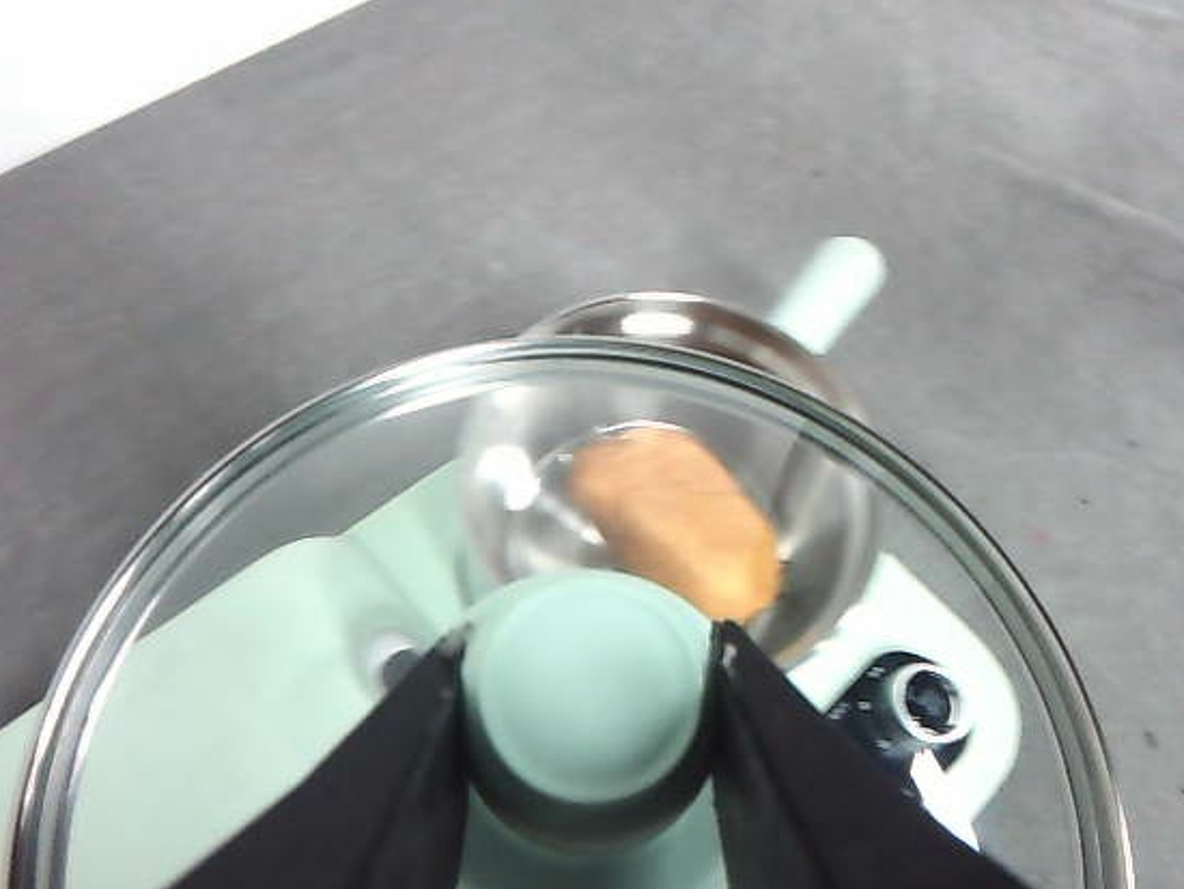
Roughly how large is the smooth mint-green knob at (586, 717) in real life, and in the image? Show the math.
Physical span ≈ 2.9 cm
Edges: (586, 571), (586, 842)
Apparent span = 842 − 571 = 271 px
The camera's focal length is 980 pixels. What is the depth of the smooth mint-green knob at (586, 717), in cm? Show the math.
Depth = focal length × physical span / apparent span = 980 × 2.9 / 271 = 10.5 cm
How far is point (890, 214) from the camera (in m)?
0.605
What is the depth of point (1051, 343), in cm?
57.2
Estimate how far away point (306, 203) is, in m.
0.559
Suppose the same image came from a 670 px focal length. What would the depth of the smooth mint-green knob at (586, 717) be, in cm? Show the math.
Depth = focal length × physical span / apparent span = 670 × 2.9 / 271 = 7.2 cm
